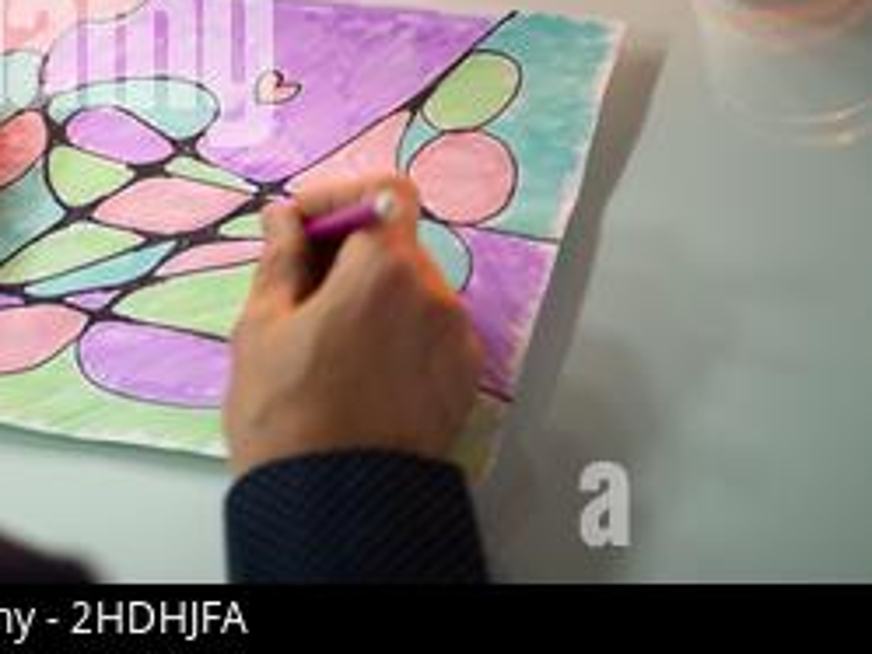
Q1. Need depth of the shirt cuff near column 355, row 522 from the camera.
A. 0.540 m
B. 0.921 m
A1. B

